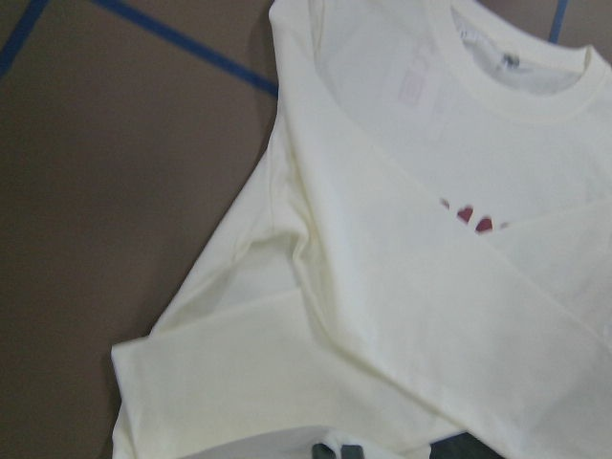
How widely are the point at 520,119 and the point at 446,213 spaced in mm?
120

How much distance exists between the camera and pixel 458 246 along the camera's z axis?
36.9 centimetres

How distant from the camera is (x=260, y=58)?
338 mm

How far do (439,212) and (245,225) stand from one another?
0.531 ft

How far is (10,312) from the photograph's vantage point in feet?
0.90

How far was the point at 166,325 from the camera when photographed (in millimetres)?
297

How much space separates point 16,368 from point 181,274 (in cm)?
11.2

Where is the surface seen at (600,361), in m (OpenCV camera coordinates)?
(0.261, 0.116, 0.394)

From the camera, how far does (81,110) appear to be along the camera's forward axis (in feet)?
0.98

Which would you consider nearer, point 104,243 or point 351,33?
point 104,243

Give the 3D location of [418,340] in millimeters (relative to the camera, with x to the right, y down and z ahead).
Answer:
(87, 85, 347)

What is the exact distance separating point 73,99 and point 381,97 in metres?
0.23

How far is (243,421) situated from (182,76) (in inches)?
9.65

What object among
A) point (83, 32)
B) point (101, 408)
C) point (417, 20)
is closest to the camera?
point (101, 408)

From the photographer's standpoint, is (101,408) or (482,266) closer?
(101,408)

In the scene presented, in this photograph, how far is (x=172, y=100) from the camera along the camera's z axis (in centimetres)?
31.9

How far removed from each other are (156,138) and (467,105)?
25.9 centimetres

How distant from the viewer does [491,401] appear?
36.2 cm

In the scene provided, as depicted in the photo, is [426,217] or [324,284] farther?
[426,217]

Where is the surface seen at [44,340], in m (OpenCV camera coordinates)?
(-0.164, 0.068, 0.278)

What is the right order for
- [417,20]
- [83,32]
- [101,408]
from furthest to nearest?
[417,20]
[83,32]
[101,408]

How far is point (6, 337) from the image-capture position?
272 millimetres

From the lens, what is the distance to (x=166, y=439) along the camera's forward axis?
28.3 centimetres
